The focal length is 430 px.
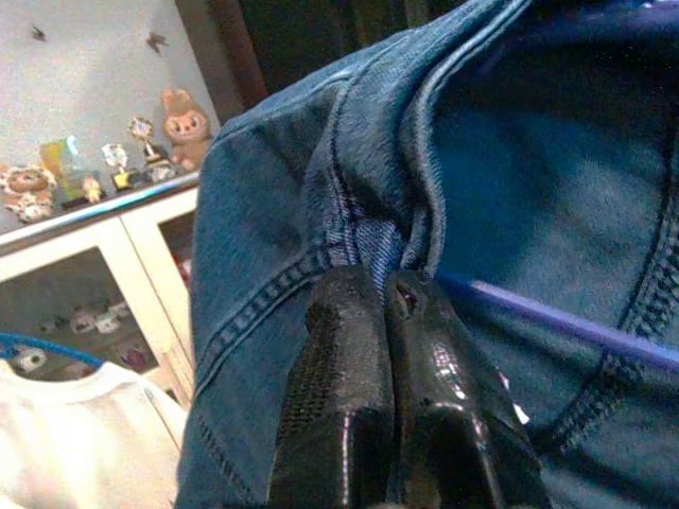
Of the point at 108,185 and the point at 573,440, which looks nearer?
the point at 573,440

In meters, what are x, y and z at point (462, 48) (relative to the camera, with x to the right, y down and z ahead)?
(0.026, -0.046, 0.095)

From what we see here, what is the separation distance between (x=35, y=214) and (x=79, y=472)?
729mm

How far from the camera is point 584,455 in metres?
0.117

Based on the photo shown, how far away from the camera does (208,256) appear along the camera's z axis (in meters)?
0.150

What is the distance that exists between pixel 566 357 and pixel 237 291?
9.8cm

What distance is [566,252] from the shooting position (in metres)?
0.122

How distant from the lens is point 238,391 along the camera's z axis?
138mm

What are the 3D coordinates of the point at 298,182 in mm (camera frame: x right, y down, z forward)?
(-13, -21, 125)

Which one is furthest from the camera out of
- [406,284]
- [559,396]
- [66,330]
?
[66,330]

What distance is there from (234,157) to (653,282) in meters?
0.128

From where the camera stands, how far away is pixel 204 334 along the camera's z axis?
149 millimetres

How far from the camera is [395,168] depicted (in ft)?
0.312

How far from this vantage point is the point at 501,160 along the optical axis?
0.397 feet

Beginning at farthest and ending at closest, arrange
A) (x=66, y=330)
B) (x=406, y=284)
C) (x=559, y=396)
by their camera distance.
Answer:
(x=66, y=330), (x=559, y=396), (x=406, y=284)

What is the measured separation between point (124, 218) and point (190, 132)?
327mm

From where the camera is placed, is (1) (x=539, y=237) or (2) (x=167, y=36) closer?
(1) (x=539, y=237)

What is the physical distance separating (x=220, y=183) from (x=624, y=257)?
4.96 inches

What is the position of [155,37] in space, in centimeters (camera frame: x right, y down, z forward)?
(-43.0, -49.6, 97.4)

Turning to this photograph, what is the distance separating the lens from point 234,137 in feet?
0.464

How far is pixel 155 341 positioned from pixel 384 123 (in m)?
0.941

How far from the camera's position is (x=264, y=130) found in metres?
0.133

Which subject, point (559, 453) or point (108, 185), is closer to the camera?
point (559, 453)
